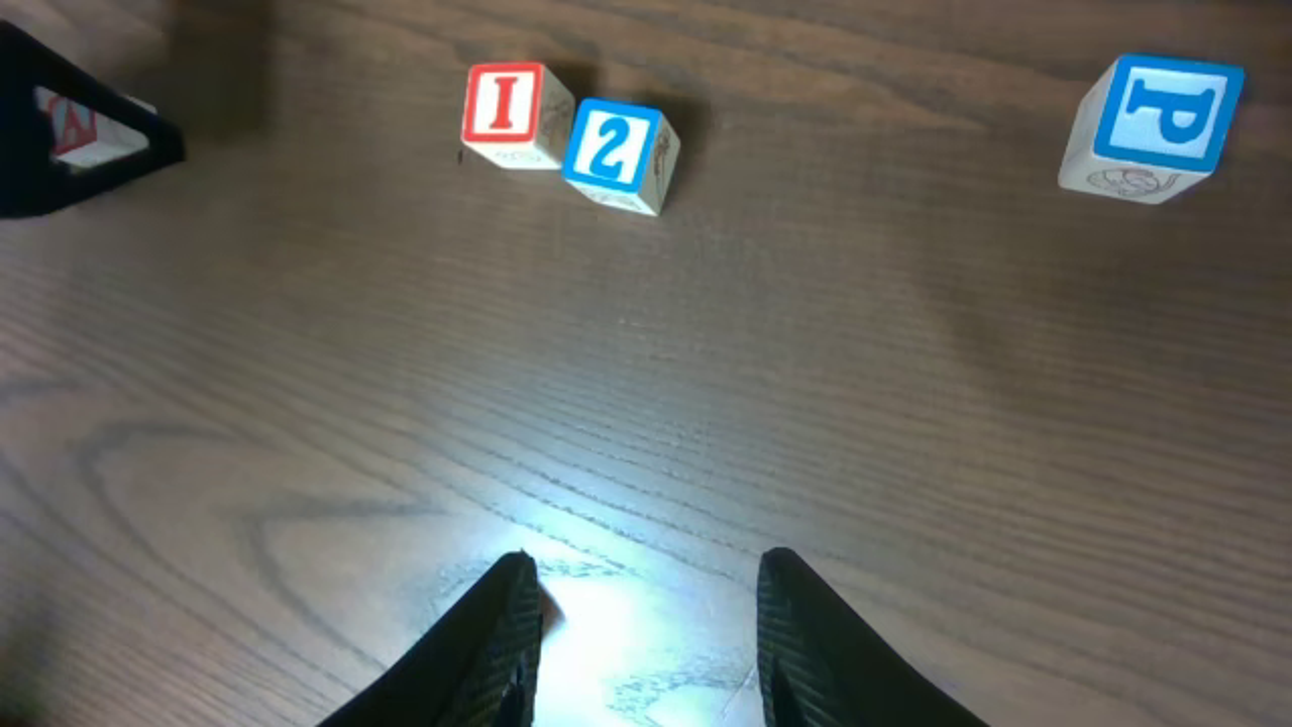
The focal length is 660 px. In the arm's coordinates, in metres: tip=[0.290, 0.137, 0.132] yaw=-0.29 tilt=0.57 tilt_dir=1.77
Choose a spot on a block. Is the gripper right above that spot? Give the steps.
Block: pixel (1155, 112)
Spot straight below the gripper: (759, 487)
Error right in the picture ~ 0.110 m
Error up in the picture ~ 0.109 m
Picture right, in the arm's axes = (cos(yaw), sin(yaw)) = (cos(-0.29), sin(-0.29)) = (0.958, -0.286)
Picture up, in the arm's axes = (-sin(yaw), cos(yaw)) = (0.286, 0.958)
Move = error right * picture right + error up * picture up = 0.110 * (0.958, -0.286) + 0.109 * (0.286, 0.958) = (0.137, 0.073) m
New position = tip + move = (0.290, 0.137) + (0.137, 0.073) = (0.427, 0.210) m
Distance to move = sqrt(0.137**2 + 0.073**2) = 0.155 m
Lined up (within 0.02 m)? 0.155 >= 0.02, so no
